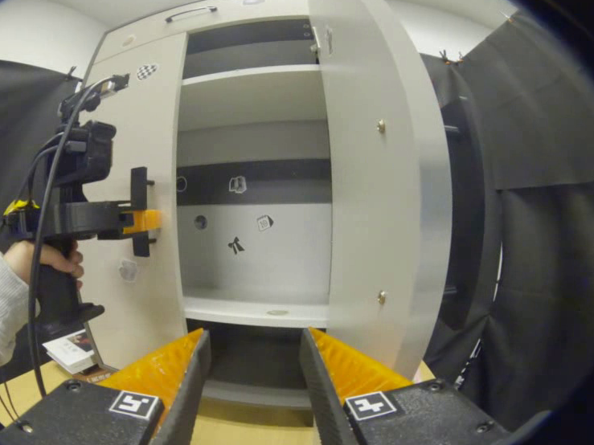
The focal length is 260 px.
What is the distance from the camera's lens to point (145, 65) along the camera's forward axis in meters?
0.340

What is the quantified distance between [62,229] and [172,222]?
0.205m

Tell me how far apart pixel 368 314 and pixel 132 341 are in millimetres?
485

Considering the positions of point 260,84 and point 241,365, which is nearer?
point 260,84

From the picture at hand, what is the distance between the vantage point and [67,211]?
0.153m

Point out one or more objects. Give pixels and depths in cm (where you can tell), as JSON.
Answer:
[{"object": "shelves", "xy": [252, 312], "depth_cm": 40.2}, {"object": "shoe cabinet", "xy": [252, 26]}]

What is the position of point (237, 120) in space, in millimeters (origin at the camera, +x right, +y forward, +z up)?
(-133, 563, 278)

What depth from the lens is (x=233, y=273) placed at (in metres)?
0.620

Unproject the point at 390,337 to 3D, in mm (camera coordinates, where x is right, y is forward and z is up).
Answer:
(47, 106, -61)

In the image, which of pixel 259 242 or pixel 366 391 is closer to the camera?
pixel 366 391

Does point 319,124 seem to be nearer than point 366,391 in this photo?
No

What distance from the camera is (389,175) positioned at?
0.118 meters

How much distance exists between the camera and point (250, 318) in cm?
36.8

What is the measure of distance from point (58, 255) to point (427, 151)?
0.969 ft

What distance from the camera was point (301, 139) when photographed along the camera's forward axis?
0.584 meters

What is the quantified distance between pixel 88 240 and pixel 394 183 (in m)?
0.511

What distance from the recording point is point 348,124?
20.8cm

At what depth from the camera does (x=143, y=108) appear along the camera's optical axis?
34.4cm
